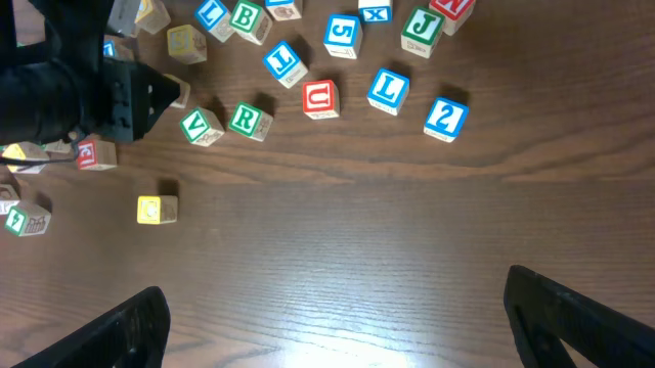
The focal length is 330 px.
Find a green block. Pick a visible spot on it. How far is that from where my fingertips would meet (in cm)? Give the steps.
Where the fingertips would meet: pixel (323, 304), depth ≈ 9.5 cm
Green block: pixel (247, 117), depth ≈ 33.9 cm
Forward = object depth − fingertip depth = 33.9 − 9.5 = 24.4 cm
Right of the fingertips ≈ -7.8 cm
Down from the fingertips ≈ -10.2 cm
Distance = √(forward² + right² + down²) = √(24.4² + (-7.8)² + (-10.2)²) = 27.6 cm
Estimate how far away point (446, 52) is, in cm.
32.2
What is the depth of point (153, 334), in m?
0.088
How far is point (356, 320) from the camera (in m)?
0.336
